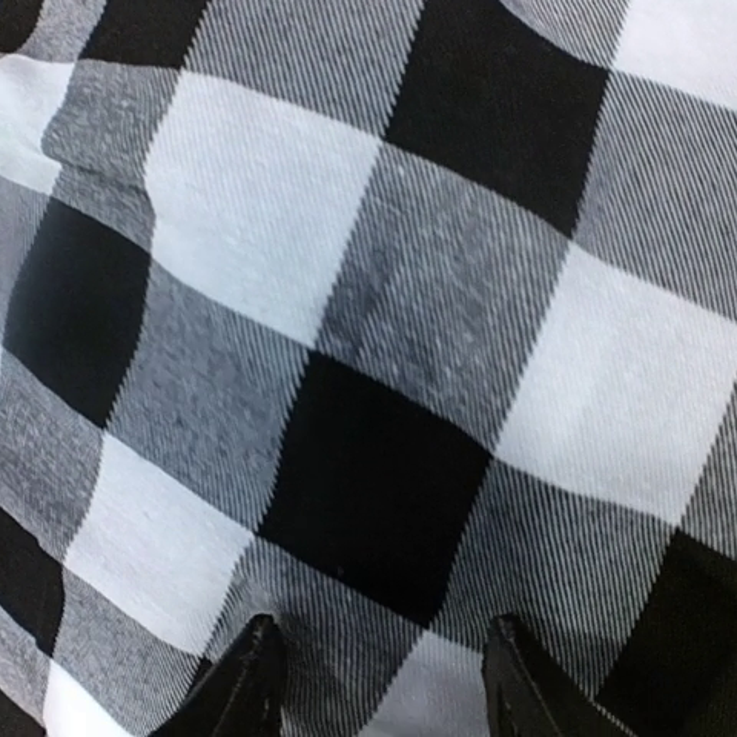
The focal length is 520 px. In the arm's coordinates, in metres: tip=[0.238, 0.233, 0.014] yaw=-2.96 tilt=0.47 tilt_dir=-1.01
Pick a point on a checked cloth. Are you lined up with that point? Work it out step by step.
Checked cloth: at (380, 323)
Spot straight below the gripper: (384, 644)
Error right in the picture: about 0.001 m
Error up in the picture: about 0.062 m
Picture right, in the arm's axes = (cos(yaw), sin(yaw)) = (cos(-2.96), sin(-2.96)) = (-0.984, -0.181)
Picture up, in the arm's axes = (-sin(yaw), cos(yaw)) = (0.181, -0.984)
Move = error right * picture right + error up * picture up = 0.001 * (-0.984, -0.181) + 0.062 * (0.181, -0.984) = (0.010, -0.061) m
New position = tip + move = (0.238, 0.233) + (0.010, -0.061) = (0.248, 0.172) m
Distance to move = sqrt(0.010^2 + (-0.061)^2) = 0.062 m
Lined up (within 0.02 m)? 0.062 >= 0.02, so no
